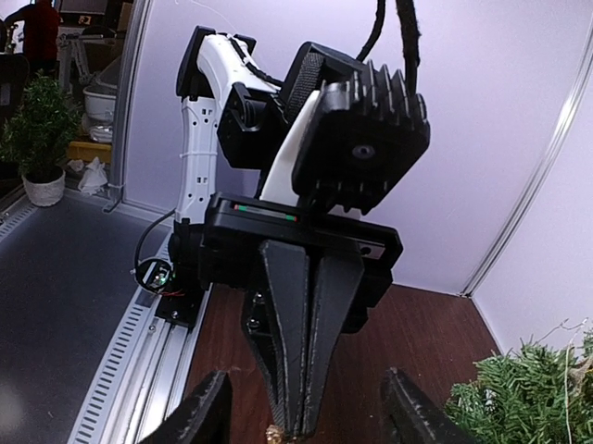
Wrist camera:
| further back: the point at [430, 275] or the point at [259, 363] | point at [430, 275] |
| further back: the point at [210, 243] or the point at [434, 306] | point at [434, 306] |
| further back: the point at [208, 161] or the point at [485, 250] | point at [485, 250] |
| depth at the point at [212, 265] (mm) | 157 |
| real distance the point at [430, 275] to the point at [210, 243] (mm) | 819 |
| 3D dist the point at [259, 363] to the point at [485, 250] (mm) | 861 |
